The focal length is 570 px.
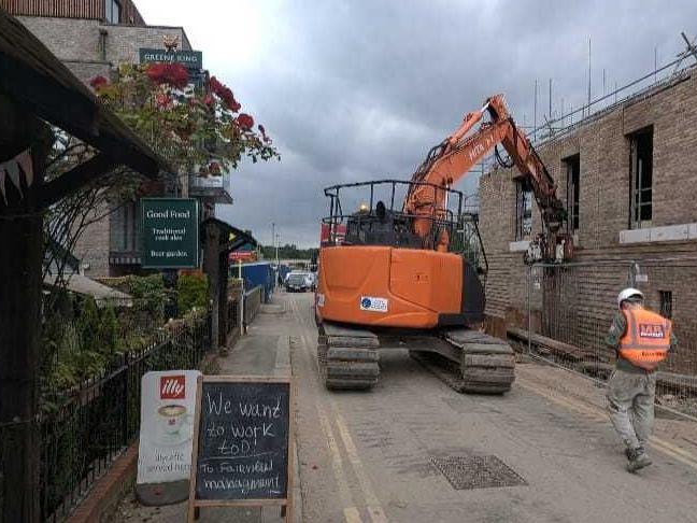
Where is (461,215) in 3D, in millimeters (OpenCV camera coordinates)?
(2180, -878, 11014)

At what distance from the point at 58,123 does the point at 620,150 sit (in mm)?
15014

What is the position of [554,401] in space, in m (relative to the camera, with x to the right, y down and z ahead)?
(3.17, 2.16, 8.86)

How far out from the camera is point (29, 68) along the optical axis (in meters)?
2.17

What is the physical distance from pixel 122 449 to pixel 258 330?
12492 millimetres

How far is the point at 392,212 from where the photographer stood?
404 inches

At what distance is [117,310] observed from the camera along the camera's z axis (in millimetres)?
8160

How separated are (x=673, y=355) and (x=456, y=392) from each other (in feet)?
17.4

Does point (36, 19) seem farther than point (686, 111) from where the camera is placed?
Yes

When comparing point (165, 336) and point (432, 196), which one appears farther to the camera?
point (432, 196)

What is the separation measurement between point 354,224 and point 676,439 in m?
5.83

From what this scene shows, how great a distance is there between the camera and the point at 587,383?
414 inches

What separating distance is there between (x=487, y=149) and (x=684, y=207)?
168 inches

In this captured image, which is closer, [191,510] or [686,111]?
[191,510]

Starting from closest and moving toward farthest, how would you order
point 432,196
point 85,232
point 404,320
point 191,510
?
point 191,510, point 404,320, point 432,196, point 85,232

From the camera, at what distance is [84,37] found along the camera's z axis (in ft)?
91.6

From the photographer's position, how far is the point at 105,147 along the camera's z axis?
3176 millimetres

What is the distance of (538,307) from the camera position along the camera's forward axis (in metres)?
17.1

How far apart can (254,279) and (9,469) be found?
96.3 ft

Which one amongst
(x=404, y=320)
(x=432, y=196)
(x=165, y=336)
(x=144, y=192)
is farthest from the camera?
(x=432, y=196)

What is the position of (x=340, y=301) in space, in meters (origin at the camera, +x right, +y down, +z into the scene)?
(-0.14, 0.66, 9.30)

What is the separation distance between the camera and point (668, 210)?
41.8 ft

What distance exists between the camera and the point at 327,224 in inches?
422
